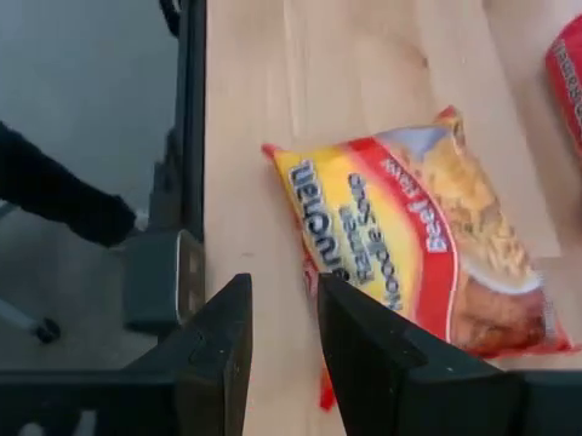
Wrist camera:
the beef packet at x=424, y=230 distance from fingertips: 10 centimetres
